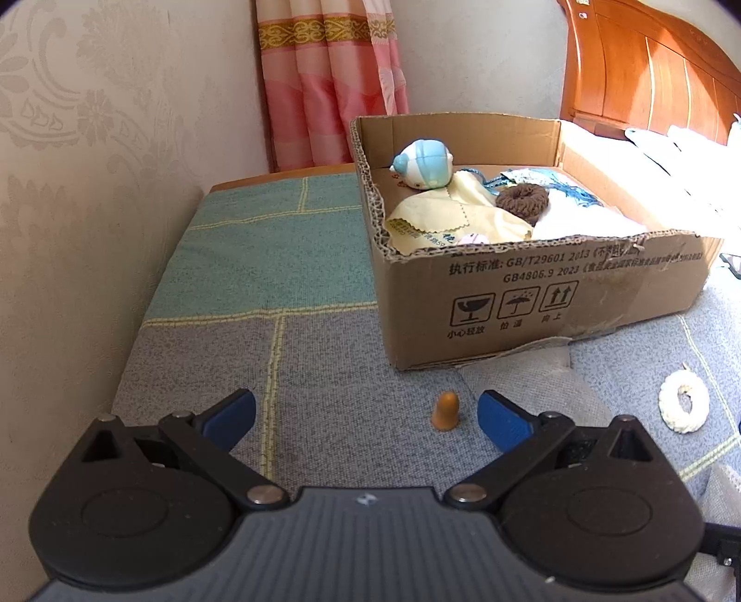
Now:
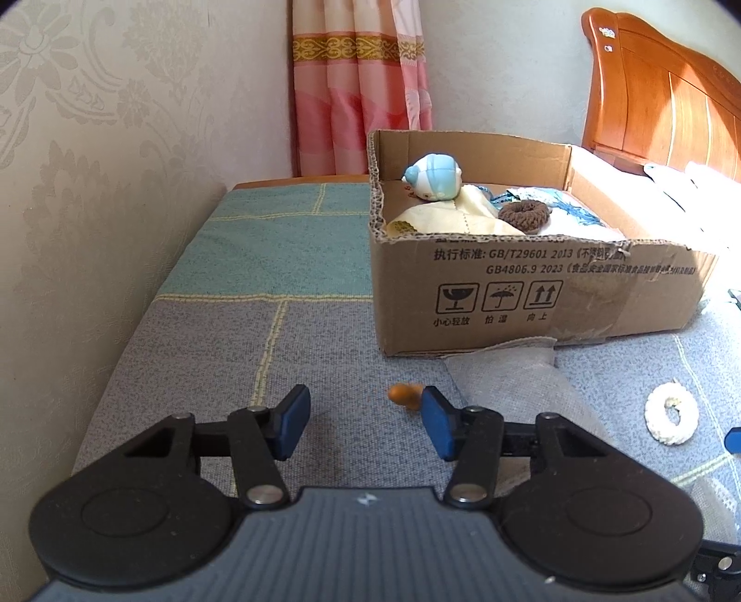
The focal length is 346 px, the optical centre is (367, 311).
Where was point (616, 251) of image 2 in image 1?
[631, 247]
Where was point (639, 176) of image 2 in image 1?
[621, 141]
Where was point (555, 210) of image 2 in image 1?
[552, 191]
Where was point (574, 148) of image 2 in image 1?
[564, 123]
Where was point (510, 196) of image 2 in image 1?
[504, 179]
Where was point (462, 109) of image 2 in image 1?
[437, 83]
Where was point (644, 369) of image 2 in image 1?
[655, 356]
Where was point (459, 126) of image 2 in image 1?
[434, 100]
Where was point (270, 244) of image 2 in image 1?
[257, 252]
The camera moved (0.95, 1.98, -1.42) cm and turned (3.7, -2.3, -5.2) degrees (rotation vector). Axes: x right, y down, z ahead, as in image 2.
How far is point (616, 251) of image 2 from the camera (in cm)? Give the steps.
Match in image 1: (631, 247)
Lens distortion: too large to triangulate
Depth by eye ≈ 14.4 cm
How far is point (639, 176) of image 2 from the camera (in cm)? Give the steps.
Match in image 1: (621, 141)
Lens distortion: too large to triangulate
Depth by eye ≈ 85.3 cm
